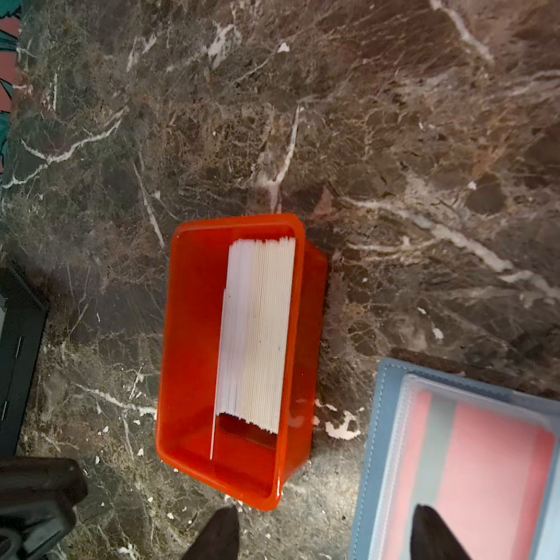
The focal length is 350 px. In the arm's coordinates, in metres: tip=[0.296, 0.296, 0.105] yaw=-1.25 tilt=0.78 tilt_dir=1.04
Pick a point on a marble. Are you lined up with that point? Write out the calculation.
Marble: at (550, 175)
Where the gripper would land if it went straight down: (413, 456)
Offset right in the image ≈ 0.059 m
Offset up in the image ≈ 0.112 m
Image right, in the arm's axes = (cos(yaw), sin(yaw)) = (cos(-1.25), sin(-1.25)) = (0.315, -0.949)
Image up, in the arm's axes = (-sin(yaw), cos(yaw)) = (0.949, 0.315)
Move = offset right · image right + offset up · image up = 0.059 · (0.315, -0.949) + 0.112 · (0.949, 0.315) = (0.125, -0.021) m
Target = tip + move = (0.296, 0.296) + (0.125, -0.021) = (0.421, 0.275) m
Length of the move = √(0.125² + (-0.021)²) = 0.127 m
Lined up (within 0.02 m)? 0.127 ≥ 0.02, so no
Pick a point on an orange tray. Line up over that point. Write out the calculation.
Orange tray: at (254, 481)
Where the gripper would land if it went straight down: (413, 456)
Offset right in the image ≈ -0.075 m
Offset up in the image ≈ -0.015 m
Image right, in the arm's axes = (cos(yaw), sin(yaw)) = (cos(-1.25), sin(-1.25)) = (0.315, -0.949)
Image up, in the arm's axes = (-sin(yaw), cos(yaw)) = (0.949, 0.315)
Move = offset right · image right + offset up · image up = -0.075 · (0.315, -0.949) + (-0.015) · (0.949, 0.315) = (-0.038, 0.066) m
Target = tip + move = (0.296, 0.296) + (-0.038, 0.066) = (0.258, 0.362) m
Length of the move = √((-0.038)² + 0.066²) = 0.076 m
Already lined up (within 0.02 m)? 0.076 ≥ 0.02, so no
